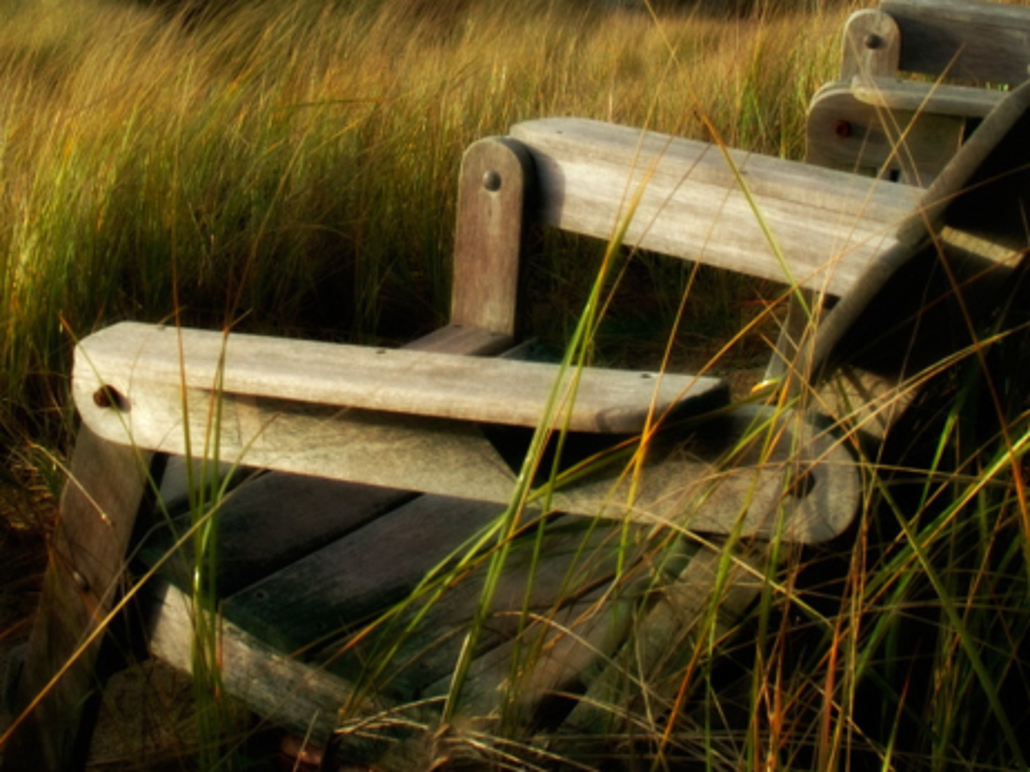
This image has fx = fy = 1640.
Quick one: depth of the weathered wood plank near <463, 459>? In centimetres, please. about 126.8 centimetres
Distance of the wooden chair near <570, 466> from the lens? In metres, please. about 1.298 metres
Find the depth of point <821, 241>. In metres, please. about 1.477 metres
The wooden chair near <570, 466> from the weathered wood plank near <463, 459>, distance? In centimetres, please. about 8.8 centimetres
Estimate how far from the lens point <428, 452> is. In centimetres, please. about 127.6 centimetres
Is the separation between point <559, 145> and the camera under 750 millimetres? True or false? false
